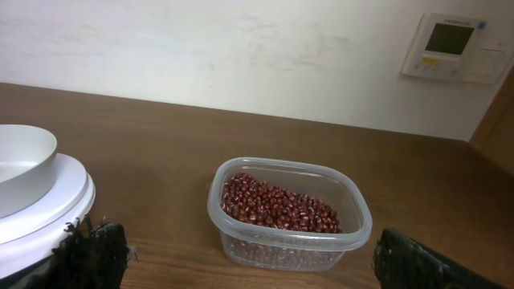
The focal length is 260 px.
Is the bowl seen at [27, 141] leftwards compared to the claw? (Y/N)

Y

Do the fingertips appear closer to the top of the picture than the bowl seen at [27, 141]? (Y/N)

N.

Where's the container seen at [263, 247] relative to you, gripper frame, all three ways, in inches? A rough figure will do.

0 in right, 5 in down and 4 in forward from the fingertips.

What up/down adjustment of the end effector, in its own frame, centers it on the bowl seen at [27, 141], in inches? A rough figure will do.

The gripper's vertical error to the bowl seen at [27, 141], expressed in its own frame, is 2 in down.

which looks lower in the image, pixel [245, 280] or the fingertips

Pixel [245, 280] is lower in the image.

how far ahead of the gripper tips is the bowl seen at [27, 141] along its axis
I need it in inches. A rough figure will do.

8 in or so.

